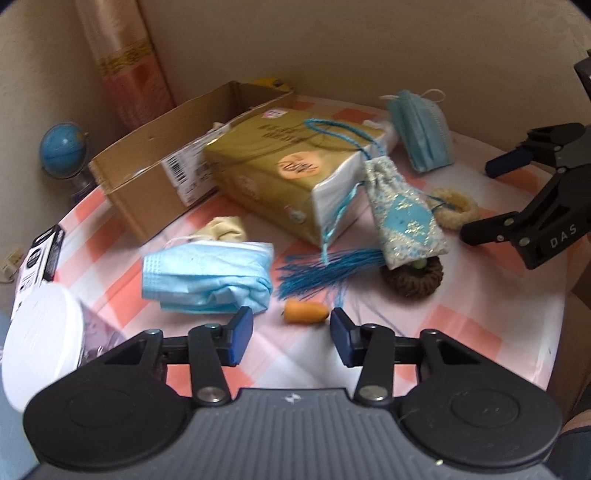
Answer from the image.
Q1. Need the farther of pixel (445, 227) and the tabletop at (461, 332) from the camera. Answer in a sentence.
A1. Pixel (445, 227) is the more distant one.

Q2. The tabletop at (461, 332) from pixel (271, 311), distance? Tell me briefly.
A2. roughly 12.6 cm

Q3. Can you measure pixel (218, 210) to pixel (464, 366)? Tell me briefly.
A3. Roughly 24.0 cm in a straight line.

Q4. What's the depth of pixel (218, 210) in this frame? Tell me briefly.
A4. 25.7 cm, roughly.

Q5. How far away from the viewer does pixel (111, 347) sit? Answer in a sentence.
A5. Its depth is about 15.5 cm.

